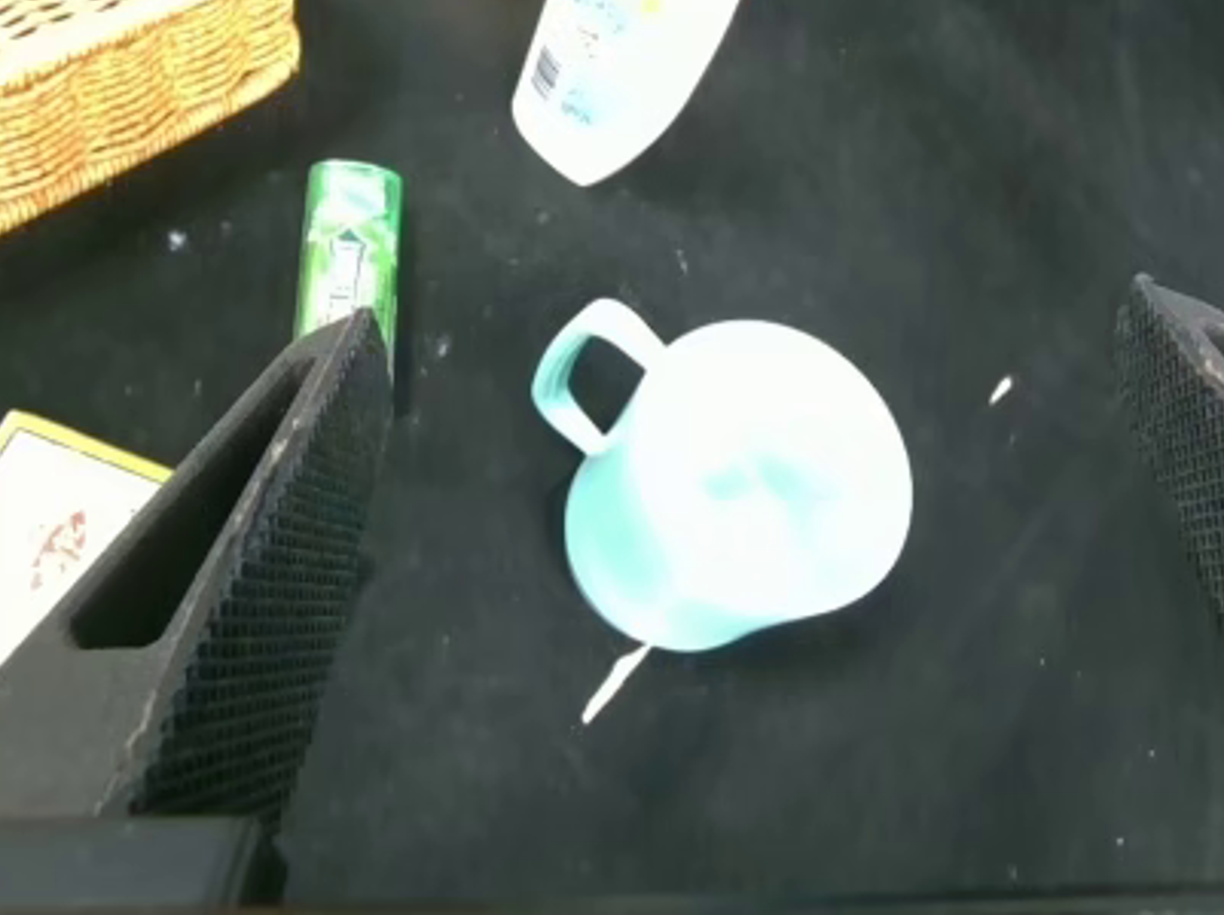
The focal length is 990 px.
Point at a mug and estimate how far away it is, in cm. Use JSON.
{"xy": [740, 498], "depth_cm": 24.5}
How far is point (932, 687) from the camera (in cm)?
34.0
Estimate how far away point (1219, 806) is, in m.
0.363
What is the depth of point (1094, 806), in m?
0.344
